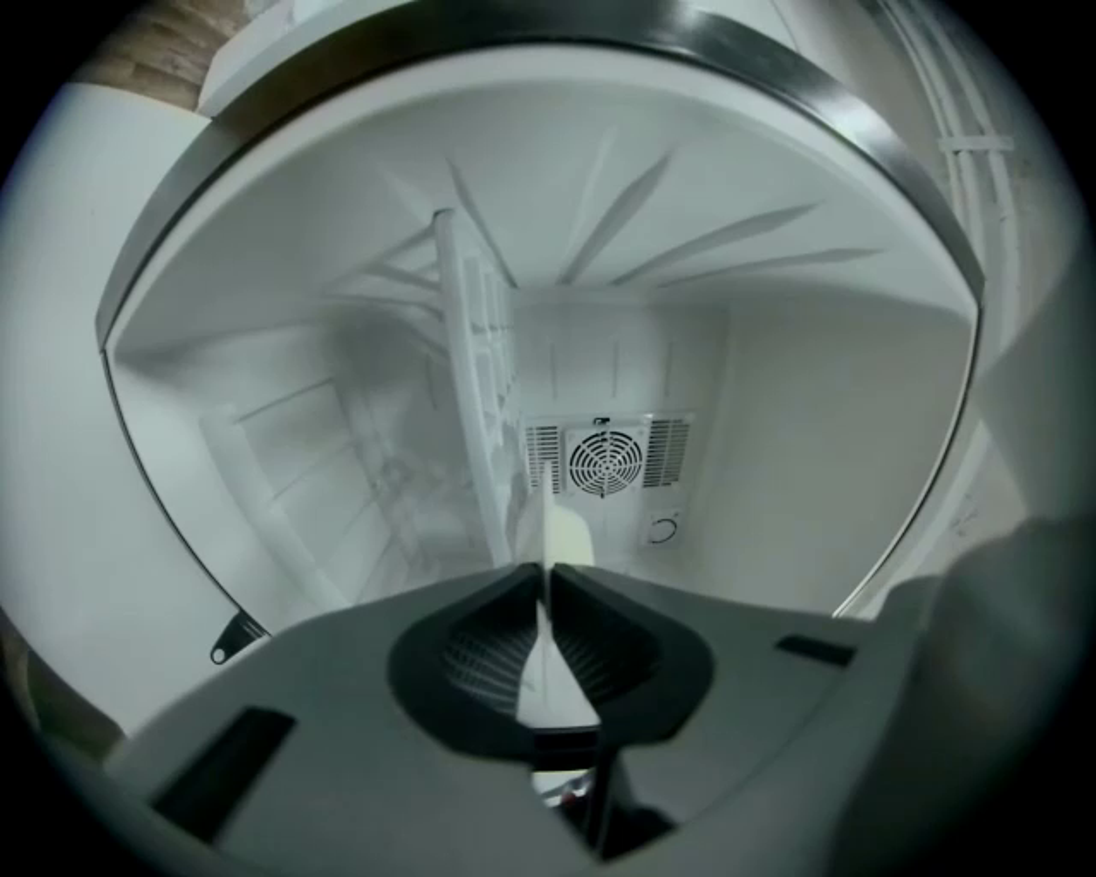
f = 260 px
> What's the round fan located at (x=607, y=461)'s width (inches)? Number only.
3.2
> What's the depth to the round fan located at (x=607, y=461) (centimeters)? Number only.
27.4
